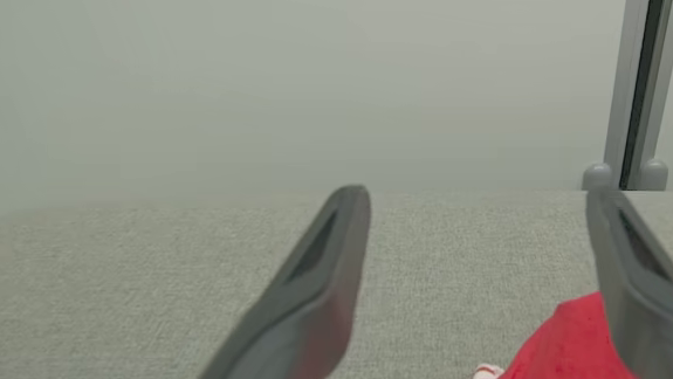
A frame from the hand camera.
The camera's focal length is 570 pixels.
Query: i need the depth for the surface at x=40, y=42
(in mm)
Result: 815 mm
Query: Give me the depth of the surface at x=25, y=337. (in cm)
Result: 33 cm
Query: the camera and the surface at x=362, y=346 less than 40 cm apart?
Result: Yes
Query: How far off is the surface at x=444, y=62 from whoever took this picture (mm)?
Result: 725 mm
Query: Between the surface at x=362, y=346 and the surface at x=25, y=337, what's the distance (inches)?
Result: 7 in
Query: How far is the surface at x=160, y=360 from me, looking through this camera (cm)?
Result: 30 cm
